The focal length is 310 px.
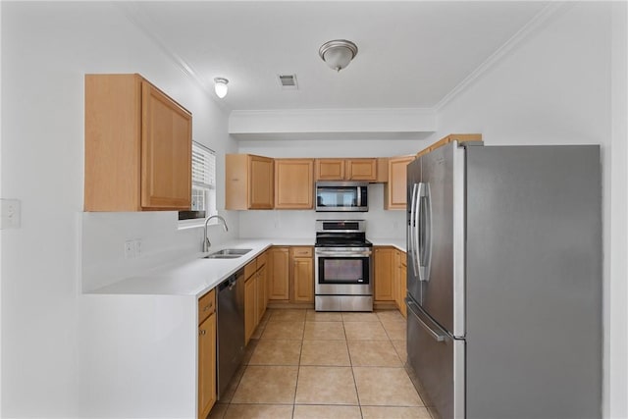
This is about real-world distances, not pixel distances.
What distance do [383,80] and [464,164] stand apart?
1.79 meters

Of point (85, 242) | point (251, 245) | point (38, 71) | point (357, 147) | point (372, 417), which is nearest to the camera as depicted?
point (38, 71)

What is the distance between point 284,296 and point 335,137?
7.93 ft

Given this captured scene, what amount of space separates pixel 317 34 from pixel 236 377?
275cm

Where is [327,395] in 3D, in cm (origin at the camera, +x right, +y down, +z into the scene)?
(10, 137, 224)

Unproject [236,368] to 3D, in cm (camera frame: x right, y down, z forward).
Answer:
(-61, 127, 244)

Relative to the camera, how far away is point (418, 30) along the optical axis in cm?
223

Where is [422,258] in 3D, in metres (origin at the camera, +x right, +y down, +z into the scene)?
(0.75, 0.34, 2.12)

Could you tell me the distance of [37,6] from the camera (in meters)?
1.43

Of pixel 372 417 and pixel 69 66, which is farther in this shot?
pixel 372 417

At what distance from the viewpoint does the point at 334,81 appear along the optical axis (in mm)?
3158

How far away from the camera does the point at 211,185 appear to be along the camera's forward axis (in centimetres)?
373

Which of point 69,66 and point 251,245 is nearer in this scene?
point 69,66

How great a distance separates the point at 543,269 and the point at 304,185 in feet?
10.6

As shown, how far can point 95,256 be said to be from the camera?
1745 mm

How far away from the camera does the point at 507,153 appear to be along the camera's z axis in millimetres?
1681

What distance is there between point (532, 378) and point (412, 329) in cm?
87

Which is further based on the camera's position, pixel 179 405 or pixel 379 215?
pixel 379 215

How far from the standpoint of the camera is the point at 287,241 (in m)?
4.42

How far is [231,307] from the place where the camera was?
2283mm

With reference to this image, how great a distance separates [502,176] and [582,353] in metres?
1.06

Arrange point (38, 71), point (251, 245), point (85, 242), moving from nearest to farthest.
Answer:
point (38, 71)
point (85, 242)
point (251, 245)

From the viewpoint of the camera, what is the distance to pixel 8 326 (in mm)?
1276
